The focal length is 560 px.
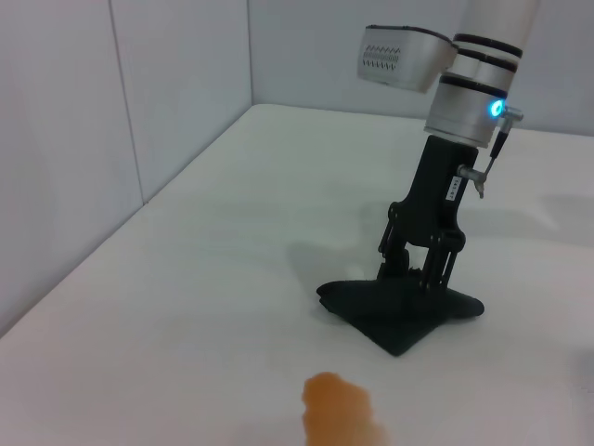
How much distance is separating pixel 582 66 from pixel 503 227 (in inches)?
13.25

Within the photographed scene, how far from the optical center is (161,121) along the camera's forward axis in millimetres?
725

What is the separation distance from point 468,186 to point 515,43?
0.358 meters

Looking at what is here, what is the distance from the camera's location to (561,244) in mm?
650

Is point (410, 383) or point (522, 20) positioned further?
point (410, 383)

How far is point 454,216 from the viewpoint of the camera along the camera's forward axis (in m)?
0.496

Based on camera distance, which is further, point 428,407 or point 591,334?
point 591,334

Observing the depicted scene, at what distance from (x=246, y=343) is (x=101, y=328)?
138 millimetres

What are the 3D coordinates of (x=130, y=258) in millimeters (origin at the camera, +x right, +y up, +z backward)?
(-176, -37, -623)

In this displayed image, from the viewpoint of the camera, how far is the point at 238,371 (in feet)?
1.596

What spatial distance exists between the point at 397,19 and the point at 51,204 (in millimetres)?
585

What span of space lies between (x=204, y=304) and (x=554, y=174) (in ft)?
1.742

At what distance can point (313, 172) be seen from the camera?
0.798 meters

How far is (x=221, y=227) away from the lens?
2.224 feet

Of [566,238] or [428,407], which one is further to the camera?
[566,238]

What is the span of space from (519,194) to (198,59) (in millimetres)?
469

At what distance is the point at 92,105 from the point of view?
1.931ft

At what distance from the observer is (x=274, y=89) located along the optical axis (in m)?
0.997

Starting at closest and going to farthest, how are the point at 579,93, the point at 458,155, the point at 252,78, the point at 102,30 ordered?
the point at 458,155
the point at 102,30
the point at 579,93
the point at 252,78

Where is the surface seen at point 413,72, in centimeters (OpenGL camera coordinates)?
(8.8, 11.0, -40.8)

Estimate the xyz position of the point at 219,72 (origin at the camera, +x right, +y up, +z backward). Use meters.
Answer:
(-0.108, 0.232, -0.863)

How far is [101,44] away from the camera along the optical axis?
0.584 m

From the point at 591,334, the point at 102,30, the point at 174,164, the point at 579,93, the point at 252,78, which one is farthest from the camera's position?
the point at 252,78
